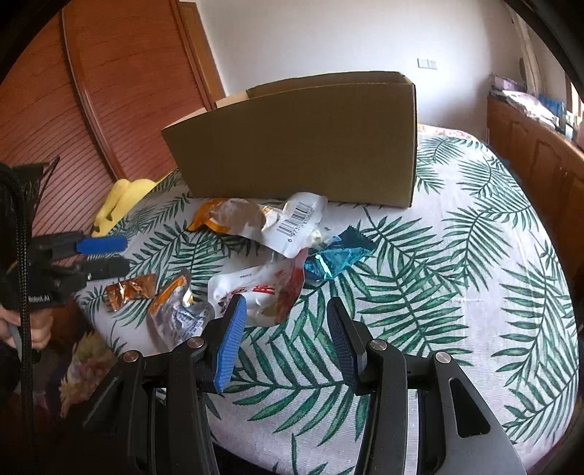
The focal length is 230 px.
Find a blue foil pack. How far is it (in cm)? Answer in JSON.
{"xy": [334, 259], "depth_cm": 16.2}
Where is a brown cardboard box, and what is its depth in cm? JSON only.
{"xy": [310, 139], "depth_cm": 18.9}
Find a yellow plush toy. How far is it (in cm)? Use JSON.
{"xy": [124, 201], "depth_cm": 62.4}
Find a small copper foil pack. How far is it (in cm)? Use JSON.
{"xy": [130, 291], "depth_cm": 19.2}
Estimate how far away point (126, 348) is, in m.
0.15
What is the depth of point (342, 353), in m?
0.08
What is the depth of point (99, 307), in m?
0.20
